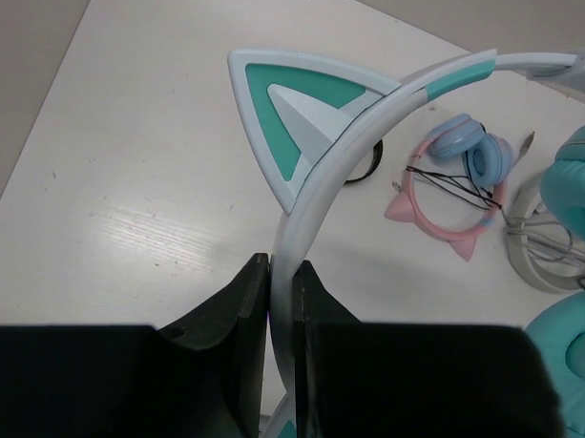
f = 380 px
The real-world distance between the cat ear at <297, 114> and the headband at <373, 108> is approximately 2.2 centimeters.
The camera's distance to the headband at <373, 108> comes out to 10.8 centimeters.
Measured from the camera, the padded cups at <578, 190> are 14.2 centimeters away.
